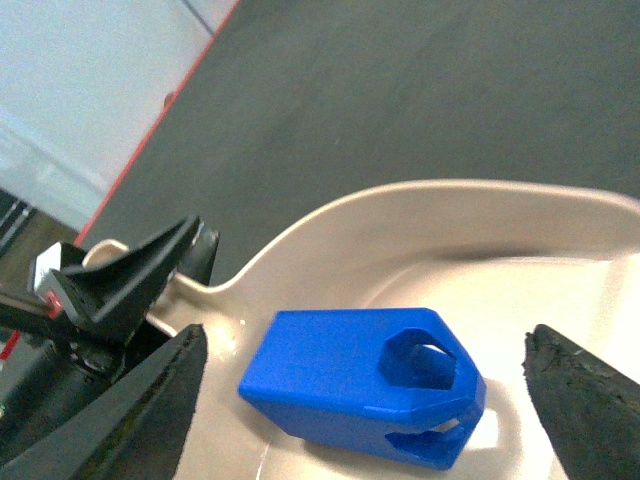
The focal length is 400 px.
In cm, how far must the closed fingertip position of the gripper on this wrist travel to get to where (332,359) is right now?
5.9

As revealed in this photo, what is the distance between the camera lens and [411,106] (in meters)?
0.445

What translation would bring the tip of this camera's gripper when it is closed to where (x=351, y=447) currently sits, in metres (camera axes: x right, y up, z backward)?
(0.001, -0.062, -0.064)

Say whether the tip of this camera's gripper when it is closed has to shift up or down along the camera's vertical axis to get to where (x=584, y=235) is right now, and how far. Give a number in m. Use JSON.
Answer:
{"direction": "up", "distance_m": 0.028}

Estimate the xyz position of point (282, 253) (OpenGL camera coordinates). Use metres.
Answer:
(-0.025, -0.004, -0.221)

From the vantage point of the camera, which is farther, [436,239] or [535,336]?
[436,239]

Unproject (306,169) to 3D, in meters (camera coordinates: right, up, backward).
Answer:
(-0.026, 0.098, -0.507)

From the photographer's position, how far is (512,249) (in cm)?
18.1

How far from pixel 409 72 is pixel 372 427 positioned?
0.456 meters

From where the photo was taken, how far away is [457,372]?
0.427ft

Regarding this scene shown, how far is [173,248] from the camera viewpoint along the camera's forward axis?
21.9 cm

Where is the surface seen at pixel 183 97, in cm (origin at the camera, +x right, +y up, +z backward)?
(-36.6, 37.8, -100.5)

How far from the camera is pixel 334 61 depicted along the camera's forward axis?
64.1cm

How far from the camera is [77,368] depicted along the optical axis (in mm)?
205

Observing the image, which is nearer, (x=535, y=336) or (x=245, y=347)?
(x=535, y=336)

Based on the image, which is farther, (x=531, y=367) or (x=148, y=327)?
(x=148, y=327)

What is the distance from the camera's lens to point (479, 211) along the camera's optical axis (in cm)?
18.7

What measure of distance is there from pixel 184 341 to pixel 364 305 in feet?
0.449

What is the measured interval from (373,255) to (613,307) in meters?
0.108

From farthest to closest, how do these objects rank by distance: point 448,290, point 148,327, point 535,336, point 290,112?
point 290,112 > point 148,327 > point 448,290 > point 535,336

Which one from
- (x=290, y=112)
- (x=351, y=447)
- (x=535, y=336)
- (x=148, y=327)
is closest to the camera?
(x=535, y=336)

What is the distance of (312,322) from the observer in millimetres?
181

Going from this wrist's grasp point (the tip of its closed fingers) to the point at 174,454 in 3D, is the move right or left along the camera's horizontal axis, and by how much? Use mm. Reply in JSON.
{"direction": "left", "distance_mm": 42}

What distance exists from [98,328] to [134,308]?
1.8cm

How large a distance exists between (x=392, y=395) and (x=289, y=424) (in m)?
0.075

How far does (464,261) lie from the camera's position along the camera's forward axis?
0.194 meters

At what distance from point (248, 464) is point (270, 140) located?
0.507 m
